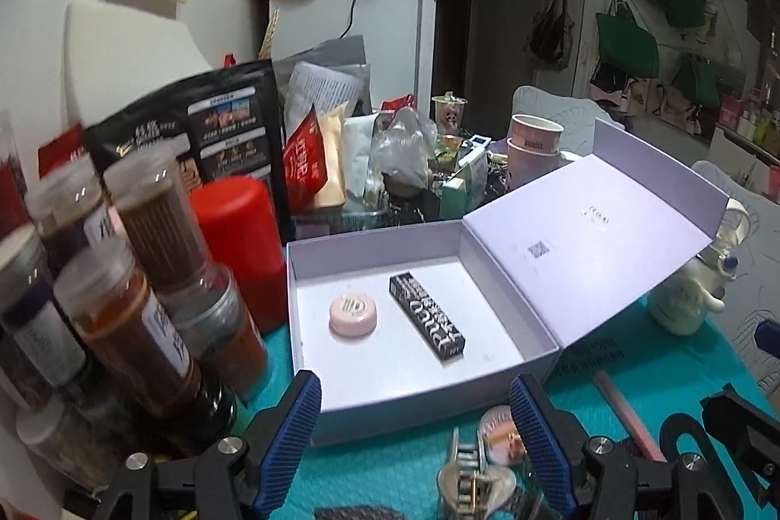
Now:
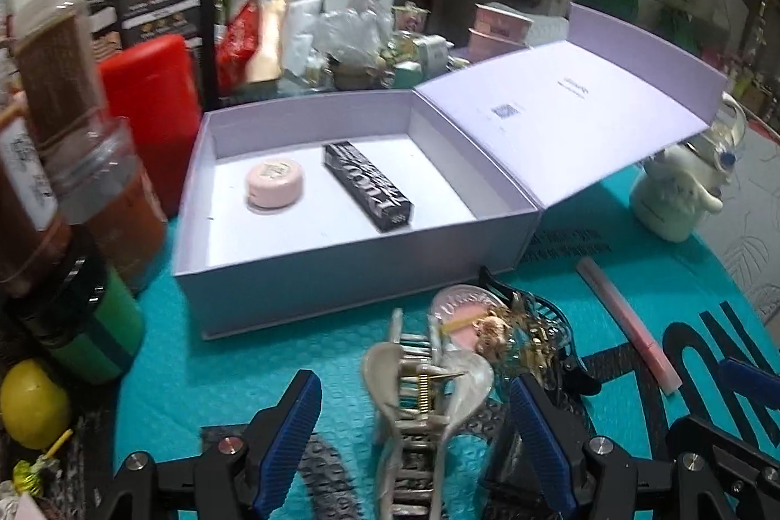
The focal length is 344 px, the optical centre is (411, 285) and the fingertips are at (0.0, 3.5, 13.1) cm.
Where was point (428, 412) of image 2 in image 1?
[476, 502]
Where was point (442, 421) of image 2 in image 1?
[485, 508]
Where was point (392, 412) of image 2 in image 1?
[454, 503]
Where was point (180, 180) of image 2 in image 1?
[272, 309]
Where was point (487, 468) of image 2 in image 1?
out of view
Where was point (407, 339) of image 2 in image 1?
[462, 448]
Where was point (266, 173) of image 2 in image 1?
[346, 309]
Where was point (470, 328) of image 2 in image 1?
[506, 439]
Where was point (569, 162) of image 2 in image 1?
[587, 303]
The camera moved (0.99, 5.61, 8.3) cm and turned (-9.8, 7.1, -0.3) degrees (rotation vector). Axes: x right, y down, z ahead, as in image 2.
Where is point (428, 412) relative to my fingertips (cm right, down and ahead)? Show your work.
Same point in image 1: (476, 502)
Lens distortion: too large to triangulate
Estimated depth ≈ 12.9 cm
Right of the camera ≈ 0.6 cm
Down from the camera ≈ 5.0 cm
Offset = (right, down, depth) − fingertips = (0.6, 5.0, 12.9) − (0.0, 3.5, 13.1) = (0.6, 1.5, -0.2) cm
Would the fingertips close on that exact spot? maybe
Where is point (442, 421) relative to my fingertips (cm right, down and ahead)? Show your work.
Same point in image 1: (485, 508)
Lens distortion: too large to triangulate
Estimated depth ≈ 12.5 cm
Right of the camera ≈ 1.2 cm
Down from the camera ≈ 5.3 cm
Offset = (right, down, depth) − fingertips = (1.2, 5.3, 12.5) − (0.0, 3.5, 13.1) = (1.2, 1.8, -0.6) cm
Would the fingertips close on that exact spot? maybe
